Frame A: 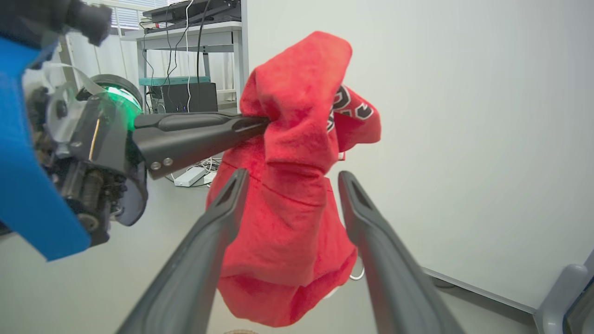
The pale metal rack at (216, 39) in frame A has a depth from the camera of 105 centimetres.
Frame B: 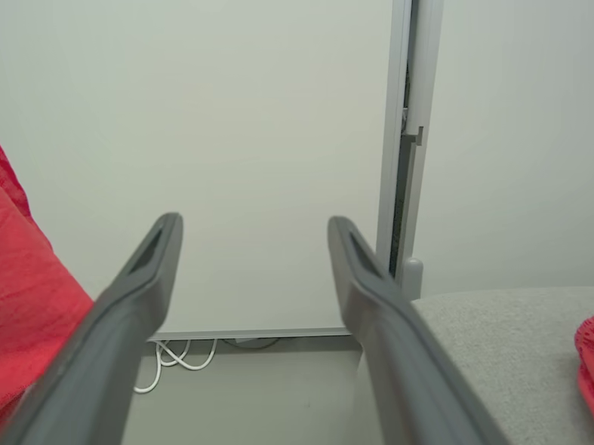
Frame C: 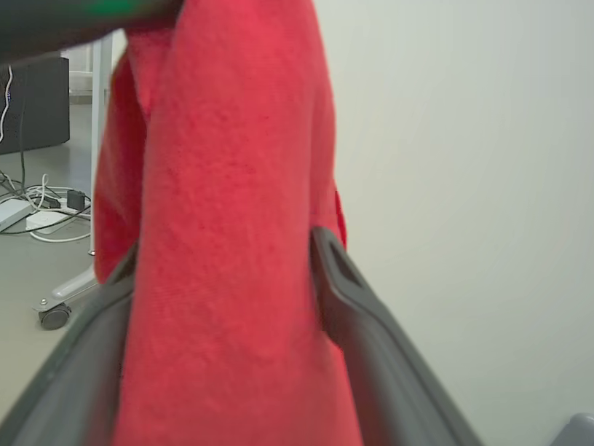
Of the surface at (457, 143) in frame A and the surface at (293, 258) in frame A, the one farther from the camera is the surface at (457, 143) in frame A.
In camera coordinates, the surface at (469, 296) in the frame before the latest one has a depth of 47 centimetres.
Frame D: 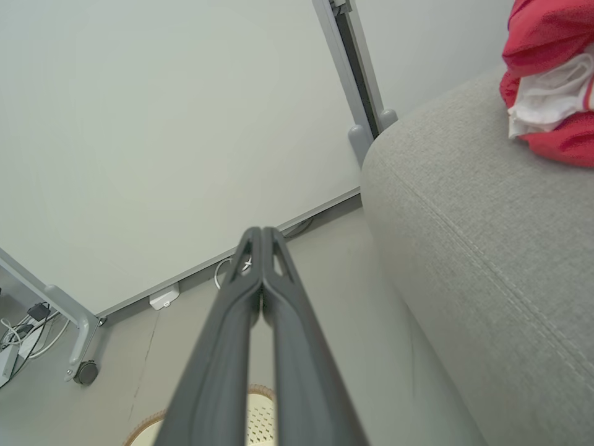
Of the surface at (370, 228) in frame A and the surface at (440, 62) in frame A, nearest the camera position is the surface at (370, 228) in frame A.
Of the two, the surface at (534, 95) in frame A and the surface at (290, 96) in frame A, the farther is the surface at (534, 95) in frame A.
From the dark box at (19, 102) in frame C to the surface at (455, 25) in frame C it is 192 centimetres.
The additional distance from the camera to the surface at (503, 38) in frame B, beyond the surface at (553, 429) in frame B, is 33 centimetres.
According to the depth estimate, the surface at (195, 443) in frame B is 64 centimetres from the camera.
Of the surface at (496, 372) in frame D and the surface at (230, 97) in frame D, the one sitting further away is the surface at (230, 97) in frame D.
